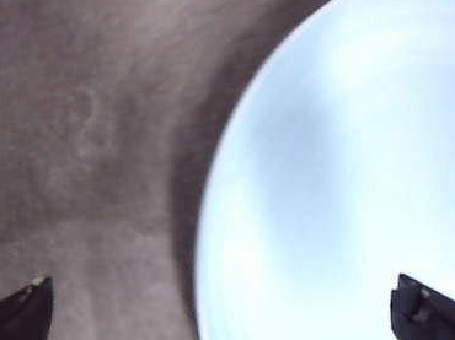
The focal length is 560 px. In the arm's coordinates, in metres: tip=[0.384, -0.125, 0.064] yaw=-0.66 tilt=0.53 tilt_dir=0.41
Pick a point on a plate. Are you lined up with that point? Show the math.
Plate: pixel (411, 195)
Where the gripper would land: (181, 280)
Error right in the picture ~ 0.084 m
Error up in the picture ~ 0.029 m
Picture right, in the arm's axes = (cos(yaw), sin(yaw)) = (cos(-0.66), sin(-0.66)) = (0.790, -0.613)
Picture up, in the arm's axes = (-sin(yaw), cos(yaw)) = (0.613, 0.790)
Move = error right * picture right + error up * picture up = 0.084 * (0.790, -0.613) + 0.029 * (0.613, 0.790) = (0.084, -0.029) m
Target = tip + move = (0.384, -0.125) + (0.084, -0.029) = (0.468, -0.154) m
Length of the move = sqrt(0.084**2 + (-0.029)**2) = 0.089 m
Lined up (within 0.02 m)? 0.089 >= 0.02, so no
